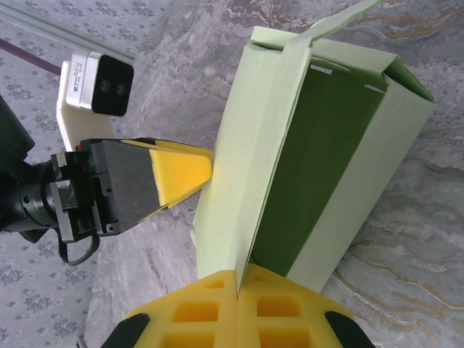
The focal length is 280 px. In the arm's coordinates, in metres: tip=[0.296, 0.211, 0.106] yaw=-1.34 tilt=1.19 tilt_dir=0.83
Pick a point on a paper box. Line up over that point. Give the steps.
Paper box: pixel (324, 115)
Spot straight below the gripper: (382, 286)
Gap right in the image ≈ 0.025 m, ignoring height (the point only appears left of the landing spot because of the viewpoint)
Gap up in the image ≈ 0.063 m
Image right, in the arm's axes = (cos(yaw), sin(yaw)) = (cos(-1.34), sin(-1.34)) = (0.229, -0.973)
Image up, in the arm's axes = (-sin(yaw), cos(yaw)) = (0.973, 0.229)
Move = gap right · image right + gap up · image up = 0.025 · (0.229, -0.973) + 0.063 · (0.973, 0.229) = (0.067, -0.010) m
New position = tip + move = (0.296, 0.211) + (0.067, -0.010) = (0.363, 0.201) m
Distance to move = √(0.067² + (-0.010)²) = 0.068 m
Lined up to begin with (within 0.02 m)? 0.068 ≥ 0.02, so no
